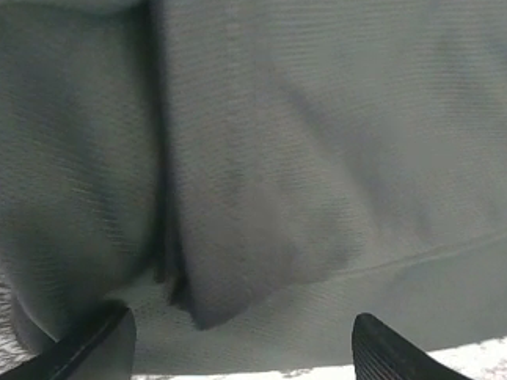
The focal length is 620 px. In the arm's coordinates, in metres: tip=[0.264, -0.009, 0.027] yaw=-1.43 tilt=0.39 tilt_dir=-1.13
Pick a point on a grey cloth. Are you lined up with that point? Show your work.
Grey cloth: at (446, 102)
Spot straight below the gripper: (232, 313)
Offset right in the picture ~ 0.060 m
Offset up in the picture ~ 0.040 m
Picture right, in the arm's axes = (cos(yaw), sin(yaw)) = (cos(-1.43), sin(-1.43)) = (0.140, -0.990)
Picture up, in the arm's axes = (-sin(yaw), cos(yaw)) = (0.990, 0.140)
Move = offset right * picture right + offset up * picture up = 0.060 * (0.140, -0.990) + 0.040 * (0.990, 0.140) = (0.048, -0.054) m
Goal = tip + move = (0.264, -0.009) + (0.048, -0.054) = (0.312, -0.063) m
Length of the move = sqrt(0.048**2 + (-0.054)**2) = 0.072 m
Lined up (within 0.02 m)? 0.072 >= 0.02, so no
